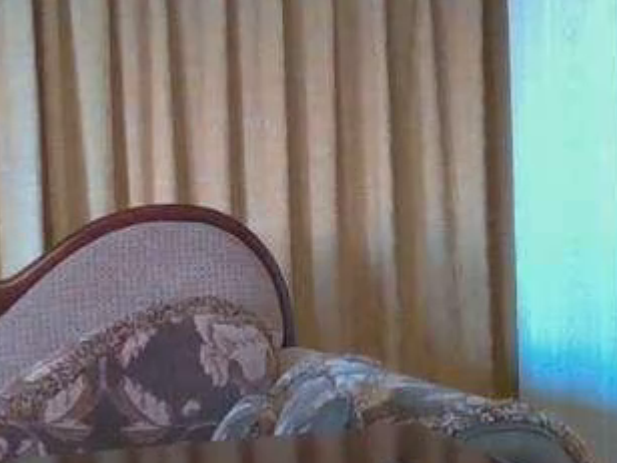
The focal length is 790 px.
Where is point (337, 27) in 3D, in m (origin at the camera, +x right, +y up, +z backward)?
(0.083, 0.658, -2.662)

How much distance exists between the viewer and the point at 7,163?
221.4 cm

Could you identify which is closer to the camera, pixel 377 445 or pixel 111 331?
pixel 377 445

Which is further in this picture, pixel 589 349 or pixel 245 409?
pixel 589 349

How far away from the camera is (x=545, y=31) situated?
7.230 ft

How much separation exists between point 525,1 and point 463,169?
65.8cm

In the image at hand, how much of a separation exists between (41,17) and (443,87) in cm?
133.9

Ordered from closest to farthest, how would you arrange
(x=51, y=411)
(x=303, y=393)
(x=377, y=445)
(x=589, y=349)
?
(x=377, y=445) < (x=303, y=393) < (x=51, y=411) < (x=589, y=349)

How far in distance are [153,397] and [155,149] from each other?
3.580 feet

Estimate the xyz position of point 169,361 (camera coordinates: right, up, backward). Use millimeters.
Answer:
(-280, -263, -1555)

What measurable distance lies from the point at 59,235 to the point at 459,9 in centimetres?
153.6

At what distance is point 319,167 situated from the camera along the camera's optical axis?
2.615 meters

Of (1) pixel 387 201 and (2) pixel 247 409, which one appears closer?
(2) pixel 247 409

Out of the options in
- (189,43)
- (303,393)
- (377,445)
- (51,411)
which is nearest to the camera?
(377,445)

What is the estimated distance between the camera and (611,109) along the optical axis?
1.950 meters

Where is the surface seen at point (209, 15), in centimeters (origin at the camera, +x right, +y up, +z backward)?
(-31.6, 67.7, -250.8)

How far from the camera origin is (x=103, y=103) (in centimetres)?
235.8

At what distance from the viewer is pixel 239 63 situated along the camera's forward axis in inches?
99.88

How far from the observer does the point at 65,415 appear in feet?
4.841

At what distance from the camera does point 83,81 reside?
2344 millimetres

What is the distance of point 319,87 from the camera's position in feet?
8.608

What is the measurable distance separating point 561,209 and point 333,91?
86.0cm

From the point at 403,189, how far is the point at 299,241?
0.408 meters
